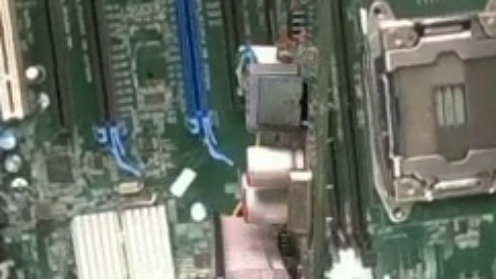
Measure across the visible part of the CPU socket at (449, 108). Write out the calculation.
Physical span ≈ 8.3 cm
Endpoints: (440, 19), (458, 196)
Apparent span = √((458 − 440)² + (196 − 19)²) = 178 px
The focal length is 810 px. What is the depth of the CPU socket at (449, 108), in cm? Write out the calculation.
Depth = focal length × physical span / apparent span = 810 × 8.3 / 178 = 37.8 cm
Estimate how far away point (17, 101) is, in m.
0.355
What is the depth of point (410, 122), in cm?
37.3
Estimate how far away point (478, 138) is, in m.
0.374
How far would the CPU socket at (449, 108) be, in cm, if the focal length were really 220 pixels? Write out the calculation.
Depth = focal length × physical span / apparent span = 220 × 8.3 / 178 = 10.3 cm
